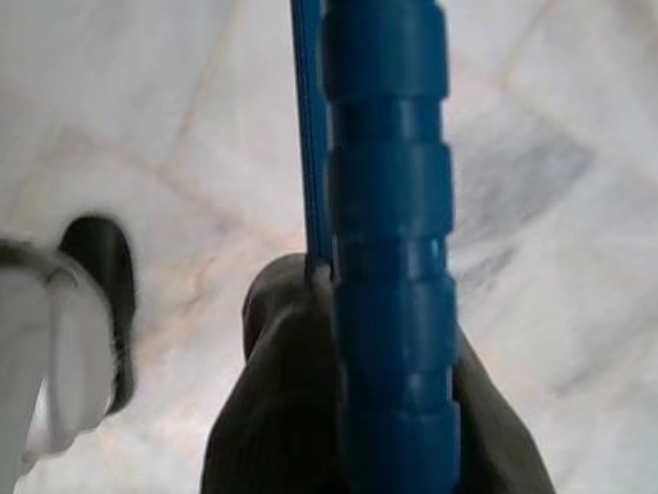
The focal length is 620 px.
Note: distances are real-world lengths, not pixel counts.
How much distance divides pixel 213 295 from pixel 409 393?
56.6 cm

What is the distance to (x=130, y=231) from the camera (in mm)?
586

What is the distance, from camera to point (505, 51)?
65.3cm

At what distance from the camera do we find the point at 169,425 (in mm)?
613

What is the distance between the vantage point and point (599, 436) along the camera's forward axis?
0.747 m

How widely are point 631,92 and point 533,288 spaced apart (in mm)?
227

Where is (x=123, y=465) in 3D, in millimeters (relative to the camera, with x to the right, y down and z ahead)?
(-209, 223, 607)

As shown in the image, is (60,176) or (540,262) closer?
(60,176)

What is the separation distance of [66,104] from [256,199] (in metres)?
0.198

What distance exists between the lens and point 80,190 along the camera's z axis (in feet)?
1.874

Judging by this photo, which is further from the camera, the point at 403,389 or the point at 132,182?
the point at 132,182

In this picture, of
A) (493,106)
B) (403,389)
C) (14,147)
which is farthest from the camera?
(493,106)

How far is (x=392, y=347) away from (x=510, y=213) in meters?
0.645

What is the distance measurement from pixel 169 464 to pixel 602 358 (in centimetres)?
49.2

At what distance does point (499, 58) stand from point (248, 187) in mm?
285

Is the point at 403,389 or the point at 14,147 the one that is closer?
the point at 403,389

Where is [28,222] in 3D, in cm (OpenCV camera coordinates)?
(-28.4, -2.4, 56.4)

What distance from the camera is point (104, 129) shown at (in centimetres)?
57.0

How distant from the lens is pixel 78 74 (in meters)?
0.561

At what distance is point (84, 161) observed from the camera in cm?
57.0

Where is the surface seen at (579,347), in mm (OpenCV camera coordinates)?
(277, 113, 717)

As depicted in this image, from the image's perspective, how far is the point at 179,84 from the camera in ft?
1.907

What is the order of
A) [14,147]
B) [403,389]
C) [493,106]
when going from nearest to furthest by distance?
[403,389] → [14,147] → [493,106]
